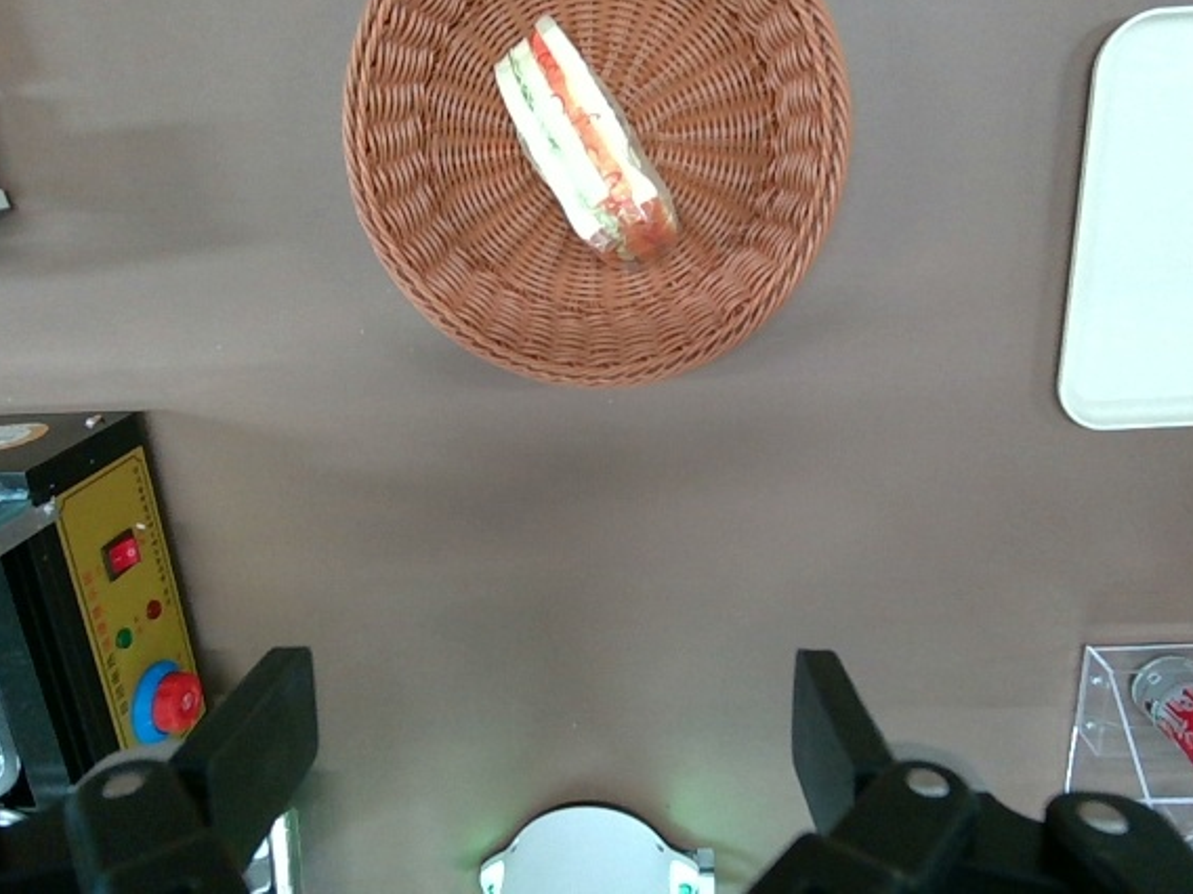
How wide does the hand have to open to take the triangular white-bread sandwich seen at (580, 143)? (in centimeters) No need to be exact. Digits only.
5

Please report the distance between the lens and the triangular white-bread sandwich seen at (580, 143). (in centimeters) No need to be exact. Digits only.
43

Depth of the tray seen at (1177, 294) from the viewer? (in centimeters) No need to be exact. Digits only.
54

